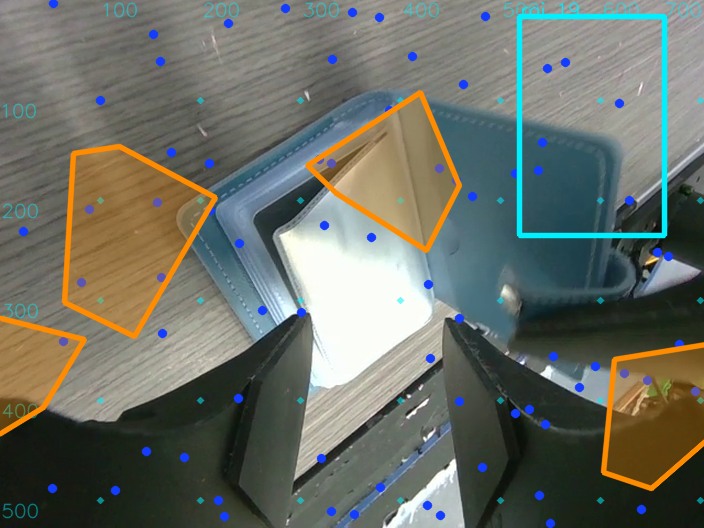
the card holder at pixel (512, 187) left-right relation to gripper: right
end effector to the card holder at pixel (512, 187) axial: 3 cm
